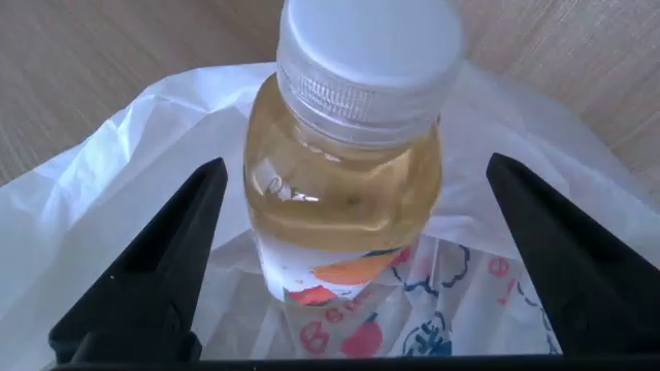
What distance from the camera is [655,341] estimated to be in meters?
0.06
